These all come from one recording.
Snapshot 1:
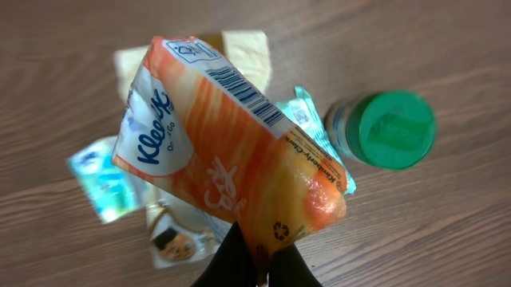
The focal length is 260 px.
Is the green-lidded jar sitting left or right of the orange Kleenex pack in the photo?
right
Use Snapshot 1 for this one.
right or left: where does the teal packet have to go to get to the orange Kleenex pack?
right
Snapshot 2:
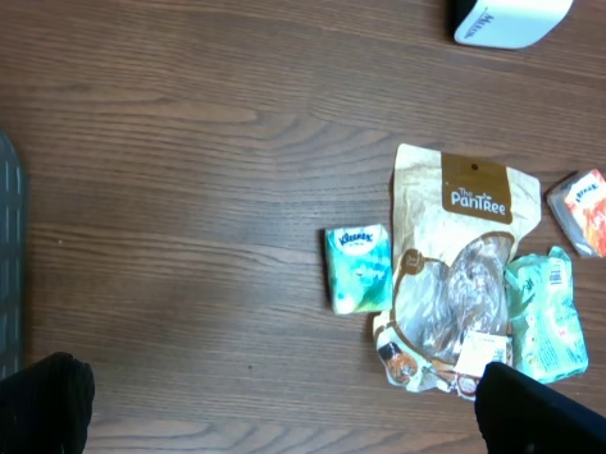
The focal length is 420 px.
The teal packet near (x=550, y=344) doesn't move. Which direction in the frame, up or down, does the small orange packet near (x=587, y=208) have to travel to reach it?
down
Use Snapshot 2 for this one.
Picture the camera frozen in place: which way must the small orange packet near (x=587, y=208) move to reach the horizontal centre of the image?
left
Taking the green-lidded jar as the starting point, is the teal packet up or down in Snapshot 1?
down
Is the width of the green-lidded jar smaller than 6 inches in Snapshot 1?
yes
